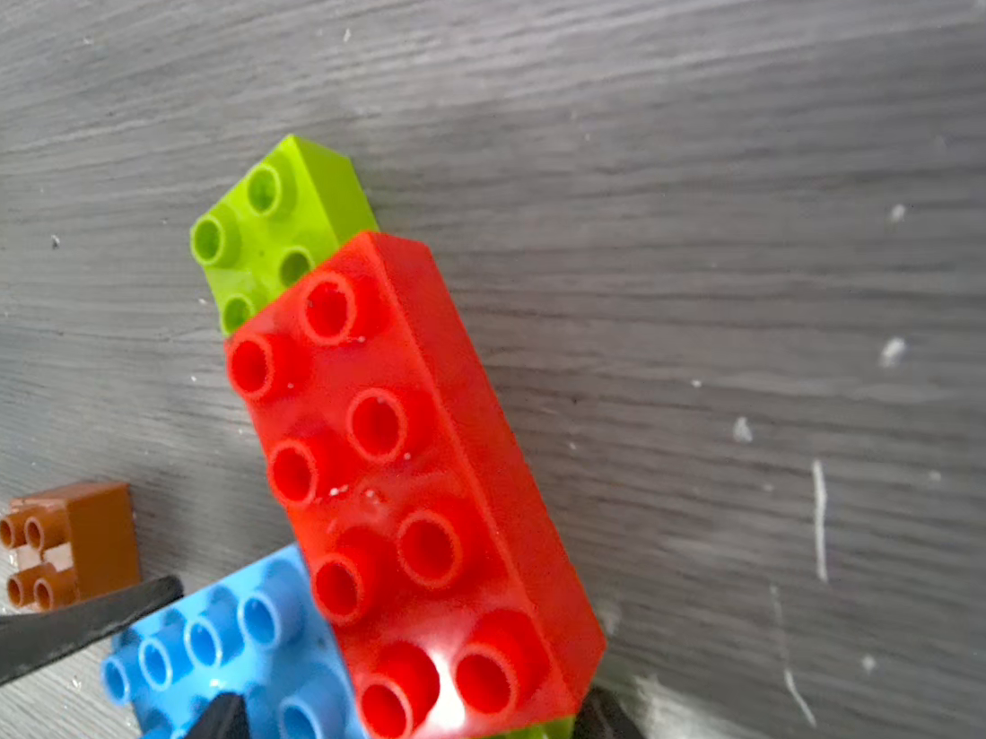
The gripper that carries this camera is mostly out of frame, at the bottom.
1. alignment move for the blue brick at pixel (240, 639), in mm? Positive means left and up.
[32, 4]
2. Along the gripper's forward direction, how far do the fingertips have left to the blue brick at pixel (240, 639), in mm?
10
